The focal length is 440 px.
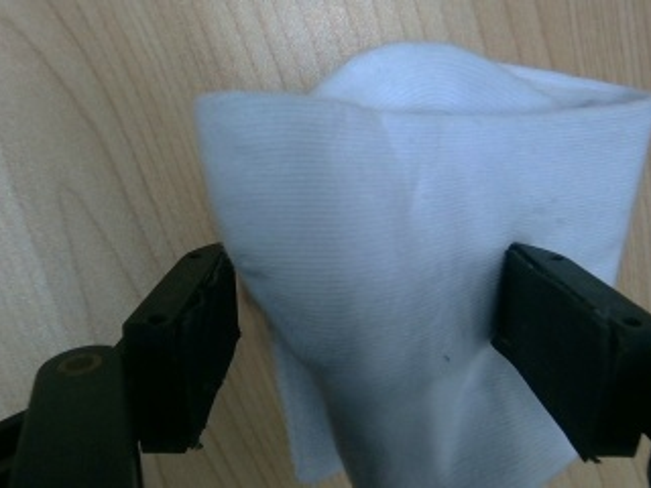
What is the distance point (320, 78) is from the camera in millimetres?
108

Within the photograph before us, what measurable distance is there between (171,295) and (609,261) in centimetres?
9.5

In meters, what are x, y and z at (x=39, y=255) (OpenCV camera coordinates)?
(-0.069, 0.003, 0.107)

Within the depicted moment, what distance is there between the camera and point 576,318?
0.071m

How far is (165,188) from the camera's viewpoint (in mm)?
108

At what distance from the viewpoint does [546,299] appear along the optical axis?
78mm

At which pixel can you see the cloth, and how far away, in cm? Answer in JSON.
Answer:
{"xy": [420, 265], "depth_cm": 8.2}

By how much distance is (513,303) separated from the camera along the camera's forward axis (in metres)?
0.087

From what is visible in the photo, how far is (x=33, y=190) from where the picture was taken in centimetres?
10.4

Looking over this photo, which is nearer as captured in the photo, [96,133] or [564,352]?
[564,352]

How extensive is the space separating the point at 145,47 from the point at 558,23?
4.06 inches

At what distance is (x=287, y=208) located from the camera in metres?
0.074

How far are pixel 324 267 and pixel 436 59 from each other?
48 millimetres

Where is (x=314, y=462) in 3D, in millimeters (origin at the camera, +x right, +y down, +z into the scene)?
(-3, 53, 108)

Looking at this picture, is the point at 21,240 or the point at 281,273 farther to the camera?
the point at 21,240

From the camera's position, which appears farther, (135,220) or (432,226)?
(135,220)

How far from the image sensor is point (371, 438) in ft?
0.289
